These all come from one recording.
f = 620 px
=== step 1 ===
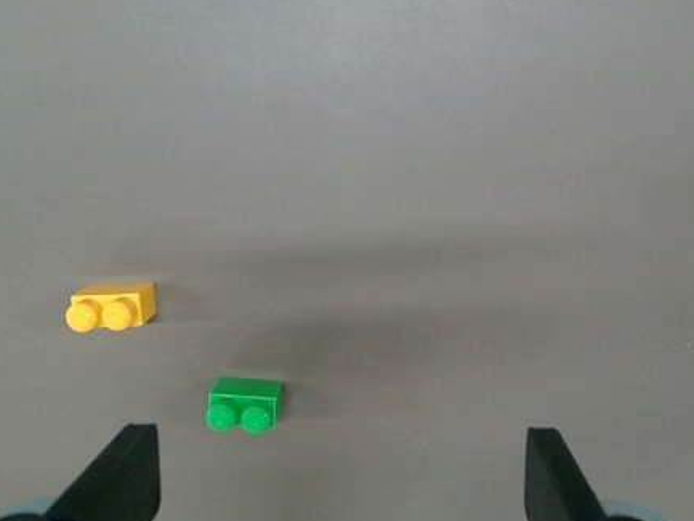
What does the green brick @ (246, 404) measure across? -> 0.066m.
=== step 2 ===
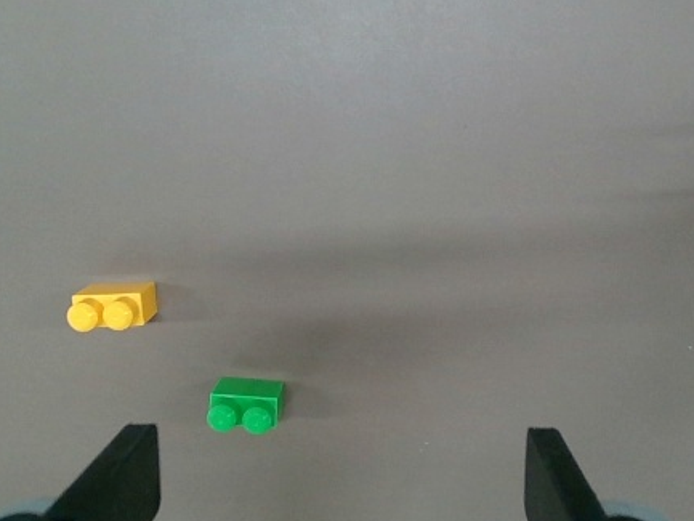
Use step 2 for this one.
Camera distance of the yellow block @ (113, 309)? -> 0.546m.
